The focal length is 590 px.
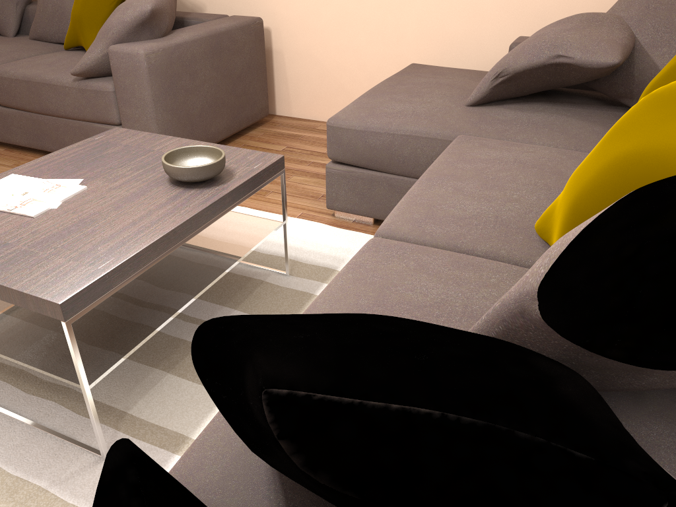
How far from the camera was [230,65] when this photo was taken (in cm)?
382

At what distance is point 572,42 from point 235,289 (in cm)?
175

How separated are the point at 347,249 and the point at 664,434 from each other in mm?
1828

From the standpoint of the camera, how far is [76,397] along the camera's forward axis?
6.30 ft

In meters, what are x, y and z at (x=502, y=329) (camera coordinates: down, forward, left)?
(0.12, 0.94, -0.26)

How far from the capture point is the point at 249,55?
4000 mm

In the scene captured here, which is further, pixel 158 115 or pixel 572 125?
pixel 158 115

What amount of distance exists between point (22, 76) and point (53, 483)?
9.24 ft

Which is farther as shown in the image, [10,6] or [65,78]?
[10,6]

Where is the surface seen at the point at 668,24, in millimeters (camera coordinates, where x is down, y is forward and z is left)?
(-1016, 2592, -1463)

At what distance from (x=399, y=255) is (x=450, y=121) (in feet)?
4.04

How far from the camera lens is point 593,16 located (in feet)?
8.82

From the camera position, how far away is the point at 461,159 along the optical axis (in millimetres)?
2232

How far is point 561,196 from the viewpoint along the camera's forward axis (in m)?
1.51

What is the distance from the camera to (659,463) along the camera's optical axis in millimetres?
989

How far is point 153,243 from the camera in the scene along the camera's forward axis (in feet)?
5.55

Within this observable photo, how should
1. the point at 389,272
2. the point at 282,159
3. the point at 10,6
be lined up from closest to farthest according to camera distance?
the point at 389,272 < the point at 282,159 < the point at 10,6

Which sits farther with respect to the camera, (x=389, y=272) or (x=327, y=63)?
(x=327, y=63)

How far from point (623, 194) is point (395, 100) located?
182 cm

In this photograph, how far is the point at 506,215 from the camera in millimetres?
1801

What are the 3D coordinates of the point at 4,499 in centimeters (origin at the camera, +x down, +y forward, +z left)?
(67, 159, 90)

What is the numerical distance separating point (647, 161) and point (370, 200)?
1.76 metres

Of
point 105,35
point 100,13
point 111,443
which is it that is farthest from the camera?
point 100,13
